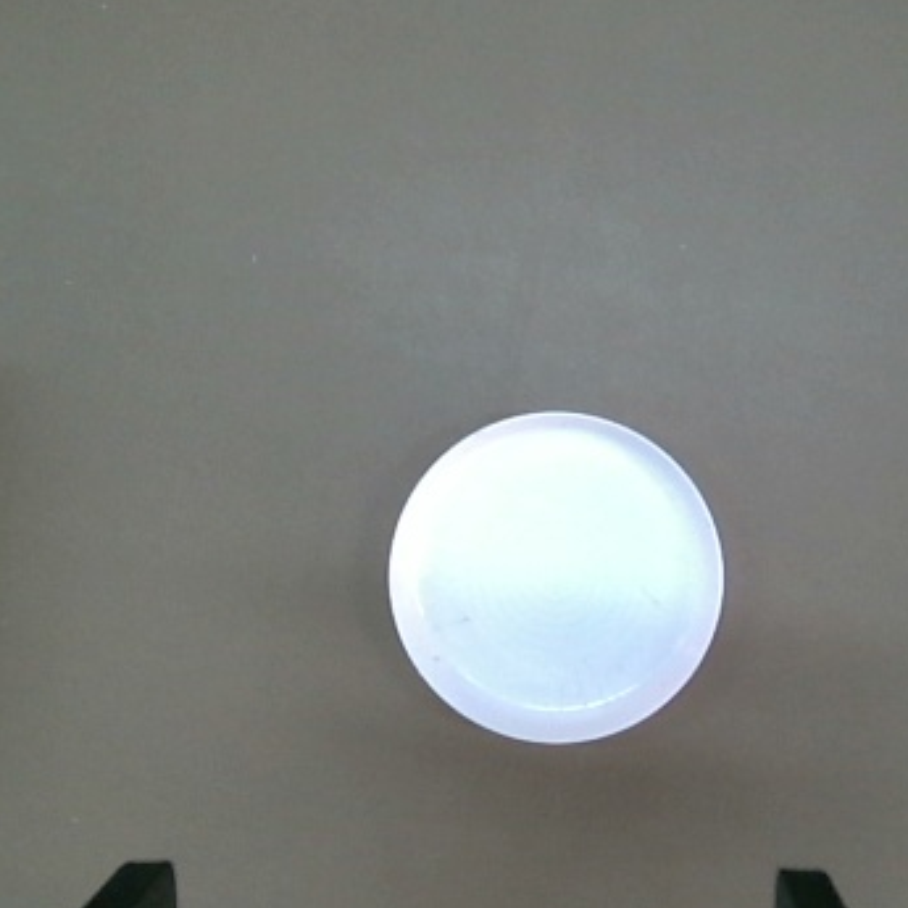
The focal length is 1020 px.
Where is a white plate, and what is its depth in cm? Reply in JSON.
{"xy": [554, 577], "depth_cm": 58.0}
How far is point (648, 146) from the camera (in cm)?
56.7
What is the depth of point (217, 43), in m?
0.573
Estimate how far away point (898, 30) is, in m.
0.557
